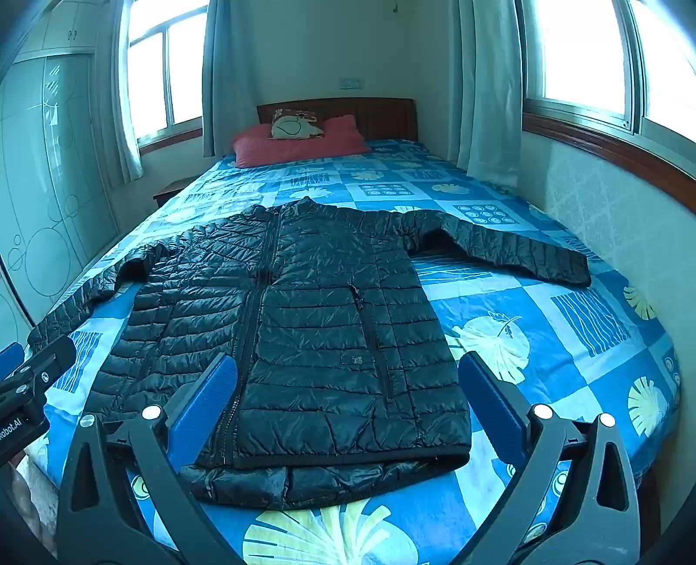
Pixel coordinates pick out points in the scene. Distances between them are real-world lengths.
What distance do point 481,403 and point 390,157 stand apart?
1.48 metres

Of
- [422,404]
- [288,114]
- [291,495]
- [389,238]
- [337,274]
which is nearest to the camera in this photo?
[291,495]

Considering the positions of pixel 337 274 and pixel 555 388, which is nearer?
pixel 555 388

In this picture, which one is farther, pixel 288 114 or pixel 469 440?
pixel 288 114

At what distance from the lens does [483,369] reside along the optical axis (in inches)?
3.54

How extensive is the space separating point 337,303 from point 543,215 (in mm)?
739

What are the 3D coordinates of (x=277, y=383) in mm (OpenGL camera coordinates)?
(-75, -108, -260)

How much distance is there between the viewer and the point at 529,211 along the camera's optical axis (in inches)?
27.30

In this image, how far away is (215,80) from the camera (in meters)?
1.30

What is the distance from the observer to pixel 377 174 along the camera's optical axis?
1.02 meters

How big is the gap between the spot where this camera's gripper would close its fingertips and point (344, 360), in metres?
0.17

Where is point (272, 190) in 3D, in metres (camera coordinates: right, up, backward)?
(-0.278, 0.333, -0.908)

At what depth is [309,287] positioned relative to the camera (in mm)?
397

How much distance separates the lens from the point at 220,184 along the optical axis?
109.2 centimetres

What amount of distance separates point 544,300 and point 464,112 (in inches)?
32.23

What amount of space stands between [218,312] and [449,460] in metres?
0.35

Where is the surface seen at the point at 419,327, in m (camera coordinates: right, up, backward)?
(0.090, -0.058, -0.329)

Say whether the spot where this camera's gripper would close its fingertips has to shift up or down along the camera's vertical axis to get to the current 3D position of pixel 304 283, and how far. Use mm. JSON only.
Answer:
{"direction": "up", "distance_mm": 35}

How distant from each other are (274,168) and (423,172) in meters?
0.73

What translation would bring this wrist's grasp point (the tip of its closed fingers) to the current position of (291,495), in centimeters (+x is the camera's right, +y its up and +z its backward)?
(-4.9, -14.2, -3.8)

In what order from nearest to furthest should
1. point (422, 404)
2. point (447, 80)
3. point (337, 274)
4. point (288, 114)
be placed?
point (422, 404) → point (337, 274) → point (447, 80) → point (288, 114)

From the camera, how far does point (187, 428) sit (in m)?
0.07

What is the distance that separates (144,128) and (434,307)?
2.69m

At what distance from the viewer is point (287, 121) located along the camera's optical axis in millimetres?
1414

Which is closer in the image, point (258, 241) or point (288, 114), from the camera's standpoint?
point (258, 241)

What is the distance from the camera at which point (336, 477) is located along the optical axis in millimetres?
181

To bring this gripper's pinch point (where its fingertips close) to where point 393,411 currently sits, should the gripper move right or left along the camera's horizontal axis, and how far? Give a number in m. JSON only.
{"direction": "right", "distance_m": 0.043}
